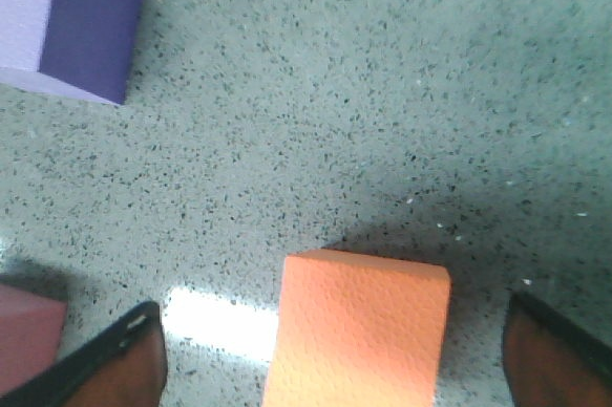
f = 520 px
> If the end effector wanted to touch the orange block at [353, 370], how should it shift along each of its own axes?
right by 4 mm; down by 49 mm; forward by 49 mm
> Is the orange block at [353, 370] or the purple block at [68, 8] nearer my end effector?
orange block
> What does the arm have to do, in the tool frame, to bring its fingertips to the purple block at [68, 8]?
left by 115 mm; up by 67 mm; forward by 134 mm
